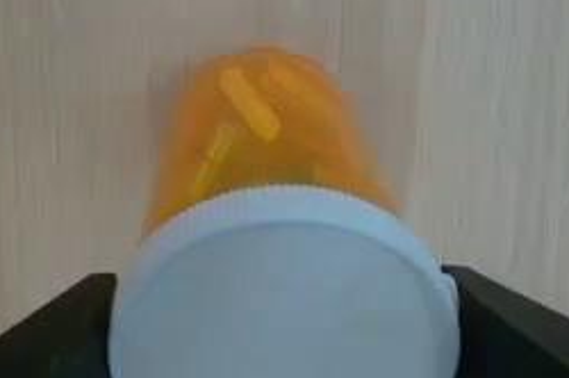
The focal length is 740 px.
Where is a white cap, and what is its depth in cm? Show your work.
Position in the image: (283, 324)
Edge pixels: (110, 334), (456, 334)
Apparent span = 456 − 110 = 346 px
True span ≈ 4.3 cm
Depth = focal length × true span / apparent span = 740 × 4.3 / 346 = 9.2 cm
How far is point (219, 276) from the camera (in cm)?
8.7
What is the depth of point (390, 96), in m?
0.165
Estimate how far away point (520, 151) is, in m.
0.177
